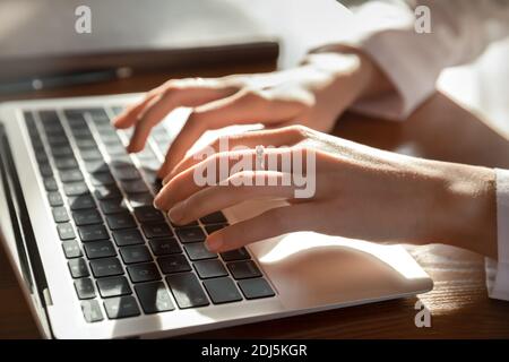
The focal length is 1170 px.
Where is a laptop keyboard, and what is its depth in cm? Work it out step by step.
Pixel: (128, 223)
Endpoints: (26, 112), (203, 304)
Span in the image = √((203 − 26)² + (304 − 112)²) = 261 px
Real span ≈ 21.0 cm
Distance = focal length × real span / span in the image = 1170 × 21.0 / 261 = 94.1 cm
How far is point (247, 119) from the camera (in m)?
1.08
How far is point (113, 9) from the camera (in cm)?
135.6
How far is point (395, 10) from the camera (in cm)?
127.2
